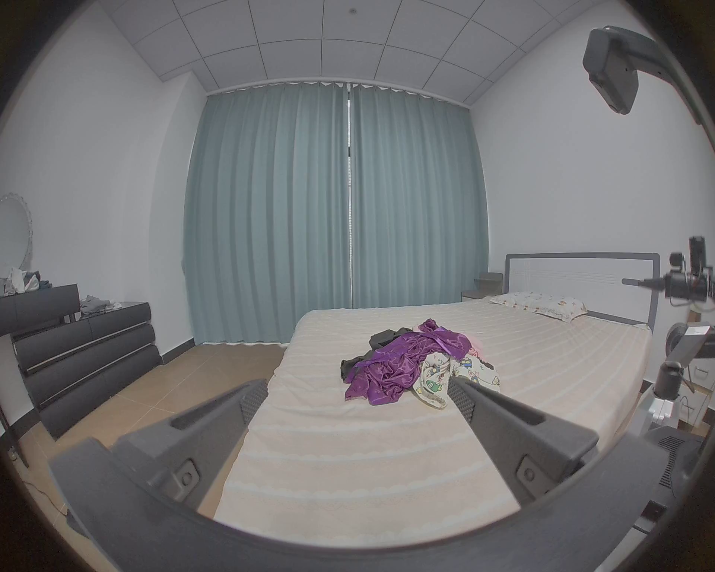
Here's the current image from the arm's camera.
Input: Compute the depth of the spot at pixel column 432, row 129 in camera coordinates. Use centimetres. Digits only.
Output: 174.7
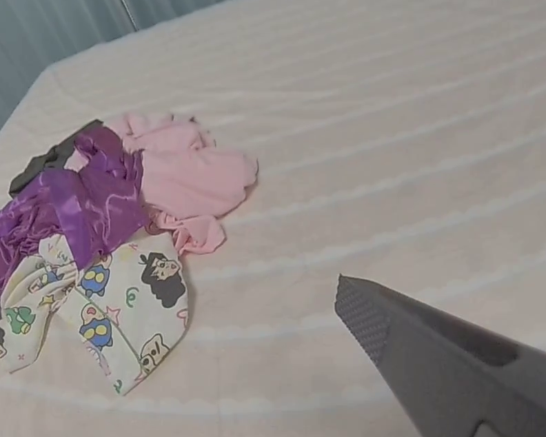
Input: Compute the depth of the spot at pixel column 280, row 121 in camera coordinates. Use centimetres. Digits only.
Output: 59.0
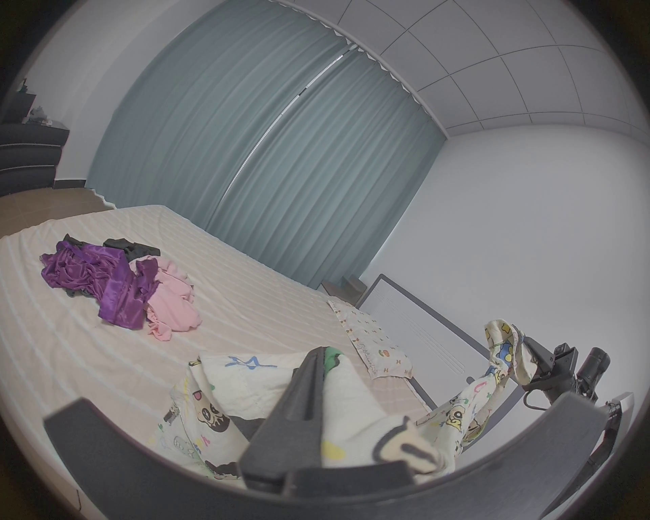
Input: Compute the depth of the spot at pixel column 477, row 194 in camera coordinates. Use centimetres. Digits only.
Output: 112.1
